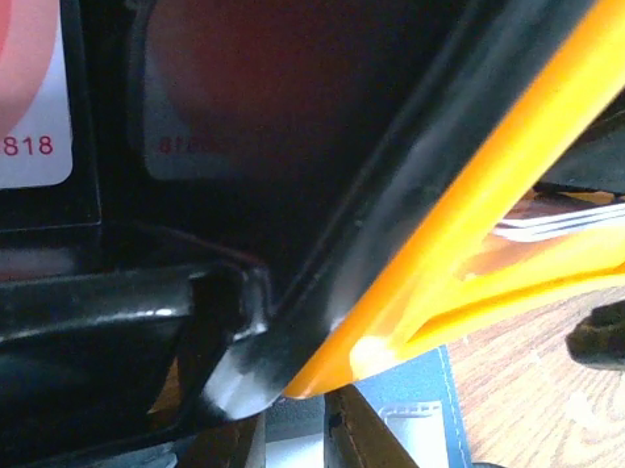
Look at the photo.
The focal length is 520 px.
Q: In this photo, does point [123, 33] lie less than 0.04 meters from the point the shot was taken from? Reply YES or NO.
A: NO
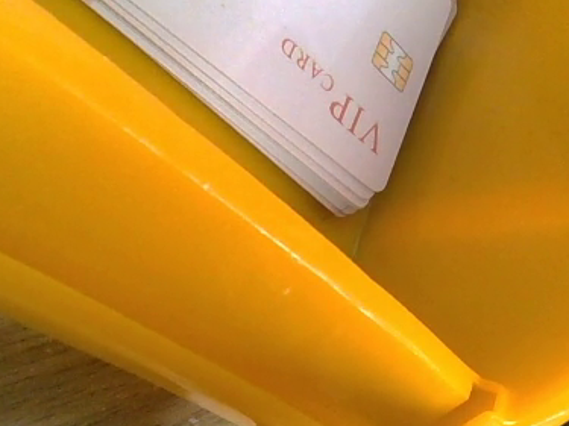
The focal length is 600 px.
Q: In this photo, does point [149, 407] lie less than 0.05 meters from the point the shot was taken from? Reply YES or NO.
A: NO
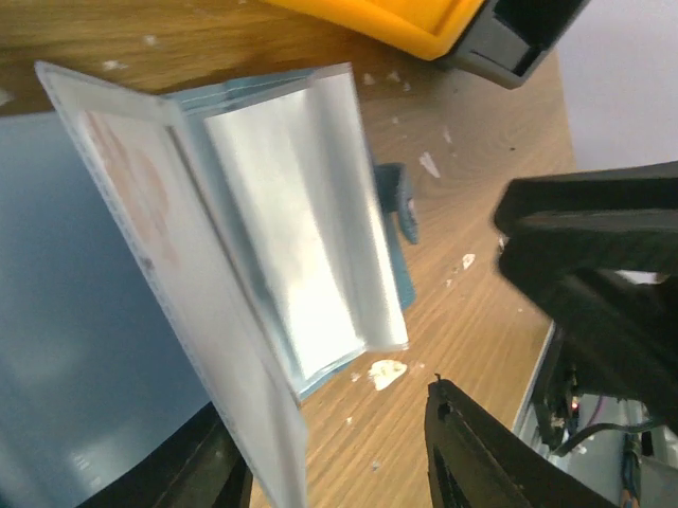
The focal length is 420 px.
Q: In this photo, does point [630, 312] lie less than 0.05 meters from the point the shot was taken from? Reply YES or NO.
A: NO
